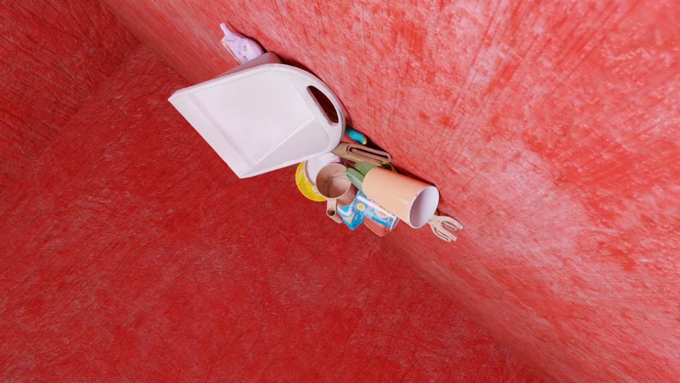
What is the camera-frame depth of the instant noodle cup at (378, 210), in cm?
118.8
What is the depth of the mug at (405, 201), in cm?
85.5
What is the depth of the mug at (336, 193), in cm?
114.3
